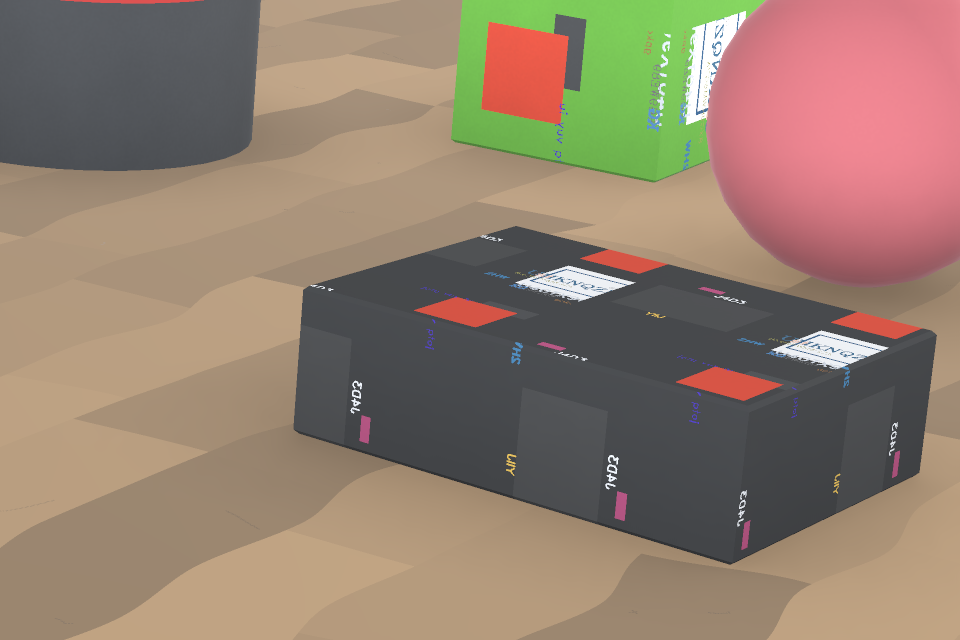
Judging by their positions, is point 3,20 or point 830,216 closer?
point 830,216

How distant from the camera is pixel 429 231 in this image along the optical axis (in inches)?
29.35

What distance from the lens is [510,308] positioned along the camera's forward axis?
1.927ft

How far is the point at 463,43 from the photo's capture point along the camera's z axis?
2.706 ft

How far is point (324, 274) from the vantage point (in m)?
0.70

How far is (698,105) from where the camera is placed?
2.694 ft

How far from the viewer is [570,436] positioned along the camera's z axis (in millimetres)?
564

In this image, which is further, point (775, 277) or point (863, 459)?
point (775, 277)

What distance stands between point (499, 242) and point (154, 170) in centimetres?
17.0

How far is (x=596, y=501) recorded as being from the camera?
563 millimetres

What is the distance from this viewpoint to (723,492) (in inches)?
21.57

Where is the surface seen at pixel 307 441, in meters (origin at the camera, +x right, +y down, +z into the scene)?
(-0.031, 0.022, 0.595)

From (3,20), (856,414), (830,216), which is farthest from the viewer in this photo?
(3,20)

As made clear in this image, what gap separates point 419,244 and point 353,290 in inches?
5.69

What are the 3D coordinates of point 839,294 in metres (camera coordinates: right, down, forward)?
(0.079, -0.006, 0.723)

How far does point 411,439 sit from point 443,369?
15mm
